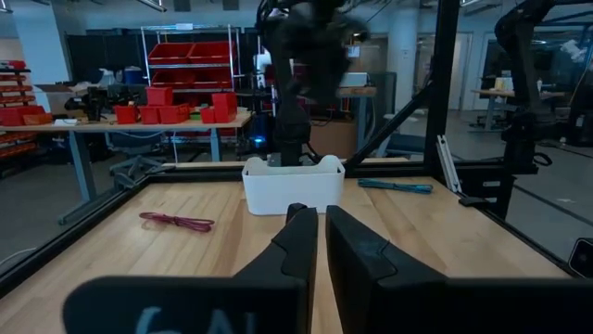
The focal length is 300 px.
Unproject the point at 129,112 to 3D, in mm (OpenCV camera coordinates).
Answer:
(-1359, -461, 2387)

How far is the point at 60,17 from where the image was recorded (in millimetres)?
4296

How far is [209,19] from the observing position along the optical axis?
4498 mm

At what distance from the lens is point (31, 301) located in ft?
1.19

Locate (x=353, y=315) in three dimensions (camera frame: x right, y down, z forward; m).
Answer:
(0.014, 0.038, 0.077)

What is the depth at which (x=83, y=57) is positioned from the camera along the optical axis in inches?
165.17

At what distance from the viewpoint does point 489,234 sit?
0.50 m

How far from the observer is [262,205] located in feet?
1.84

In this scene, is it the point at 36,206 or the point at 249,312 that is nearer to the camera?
the point at 249,312

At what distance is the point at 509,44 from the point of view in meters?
0.78

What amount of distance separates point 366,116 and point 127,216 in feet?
7.64

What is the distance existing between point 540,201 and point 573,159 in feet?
6.46

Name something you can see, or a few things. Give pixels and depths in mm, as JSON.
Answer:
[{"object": "white bin", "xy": [292, 184], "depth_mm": 549}]

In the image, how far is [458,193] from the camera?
66.7 cm

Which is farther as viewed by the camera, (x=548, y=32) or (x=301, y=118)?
(x=548, y=32)

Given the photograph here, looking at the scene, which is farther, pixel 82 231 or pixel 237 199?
pixel 237 199

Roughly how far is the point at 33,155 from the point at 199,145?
2247mm

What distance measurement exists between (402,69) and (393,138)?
261.1cm
